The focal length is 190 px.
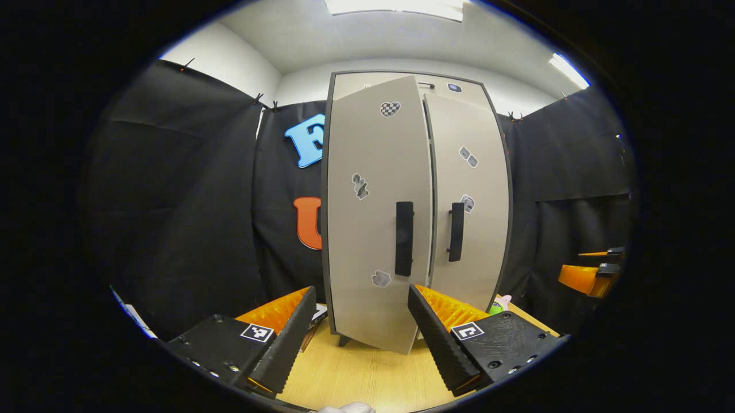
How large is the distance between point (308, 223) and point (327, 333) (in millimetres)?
613

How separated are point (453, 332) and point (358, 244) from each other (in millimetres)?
325

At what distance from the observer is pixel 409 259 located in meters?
0.32

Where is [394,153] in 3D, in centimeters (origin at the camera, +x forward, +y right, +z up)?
(32.9, 5.2, 11.9)

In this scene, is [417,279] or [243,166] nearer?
[417,279]

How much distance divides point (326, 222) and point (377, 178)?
182 mm

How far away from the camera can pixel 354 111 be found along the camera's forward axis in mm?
374

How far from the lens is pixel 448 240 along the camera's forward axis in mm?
324

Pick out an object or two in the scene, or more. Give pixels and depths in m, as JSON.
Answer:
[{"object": "beige shoe cabinet", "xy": [413, 189], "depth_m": 0.314}, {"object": "black handle", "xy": [404, 238], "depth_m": 0.323}]

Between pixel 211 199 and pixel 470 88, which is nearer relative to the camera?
pixel 470 88

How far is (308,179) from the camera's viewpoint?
3.026 feet

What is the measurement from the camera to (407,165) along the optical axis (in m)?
0.32

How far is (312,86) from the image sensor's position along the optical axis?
1144 mm

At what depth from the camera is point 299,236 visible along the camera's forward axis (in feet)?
2.99

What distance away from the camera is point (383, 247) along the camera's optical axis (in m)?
0.35

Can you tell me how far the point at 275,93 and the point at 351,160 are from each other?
1.48m

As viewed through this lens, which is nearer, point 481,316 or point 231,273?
point 481,316

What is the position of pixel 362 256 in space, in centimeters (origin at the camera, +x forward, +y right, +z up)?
(38.0, -0.9, -11.5)
